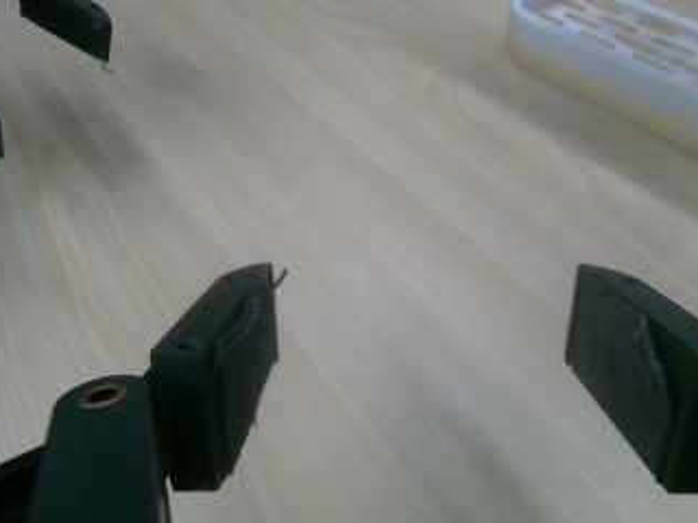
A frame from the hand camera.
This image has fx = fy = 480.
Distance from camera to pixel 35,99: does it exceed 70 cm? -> No.
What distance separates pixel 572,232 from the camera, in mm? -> 187 mm.
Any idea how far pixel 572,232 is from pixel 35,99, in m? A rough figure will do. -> 0.31 m.
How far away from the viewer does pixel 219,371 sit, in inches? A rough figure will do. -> 3 in.
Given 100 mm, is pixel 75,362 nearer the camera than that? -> No.
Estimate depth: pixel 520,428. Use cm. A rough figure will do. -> 15 cm.
